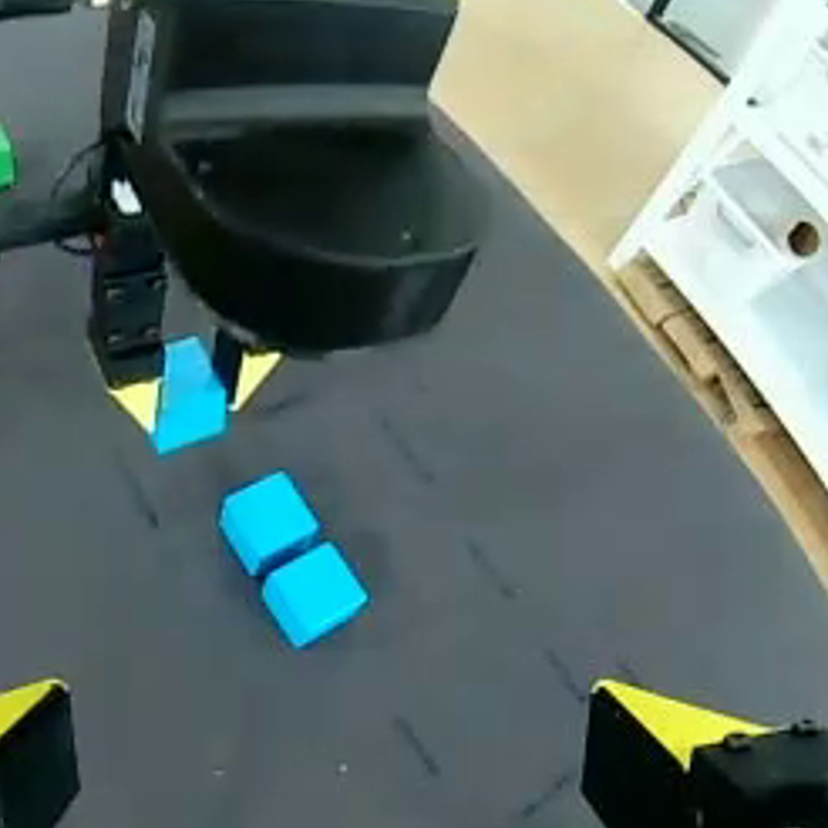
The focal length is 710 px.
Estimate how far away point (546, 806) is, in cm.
29.2
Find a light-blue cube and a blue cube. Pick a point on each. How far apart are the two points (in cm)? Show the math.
Light-blue cube: pixel (193, 402), depth: about 27.1 cm
Blue cube: pixel (314, 594), depth: about 28.7 cm
Difference across the image: about 9.0 cm
Depth difference = 28.7 - 27.1 = 1.6 cm
Distance = sqrt(difference across the image^2 + depth difference^2) = sqrt(9.0^2 + 1.6^2) = 9.1 cm
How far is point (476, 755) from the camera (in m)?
0.297
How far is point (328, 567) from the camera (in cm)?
29.3
